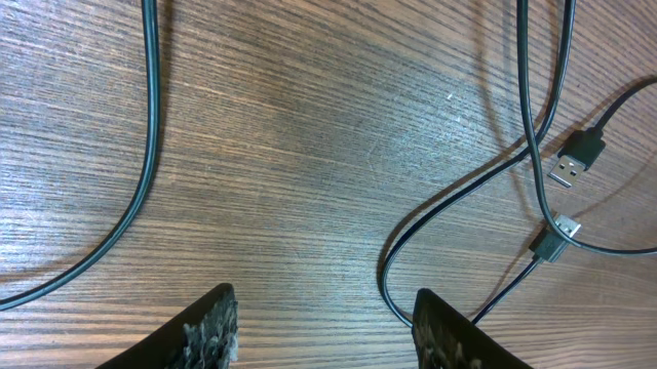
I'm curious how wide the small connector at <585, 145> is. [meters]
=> 0.016 m
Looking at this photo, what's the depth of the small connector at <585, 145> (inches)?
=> 6.7 in
